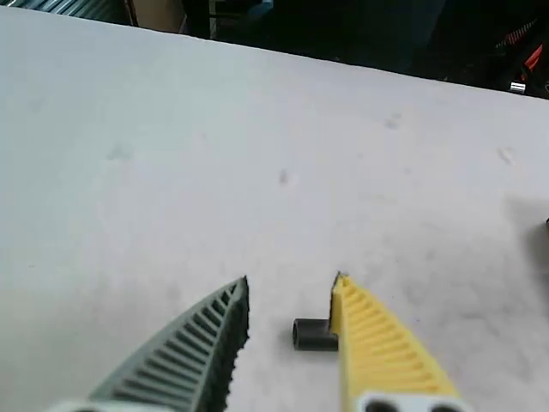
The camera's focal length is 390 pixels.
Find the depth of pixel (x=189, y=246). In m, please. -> 0.252 metres
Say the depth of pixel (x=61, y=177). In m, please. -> 0.275 metres
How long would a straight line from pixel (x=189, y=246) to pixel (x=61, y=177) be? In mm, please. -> 109 millimetres
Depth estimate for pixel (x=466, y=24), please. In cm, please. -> 54.3 centimetres
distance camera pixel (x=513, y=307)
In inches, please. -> 9.9 inches
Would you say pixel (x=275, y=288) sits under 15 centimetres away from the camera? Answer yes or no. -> no
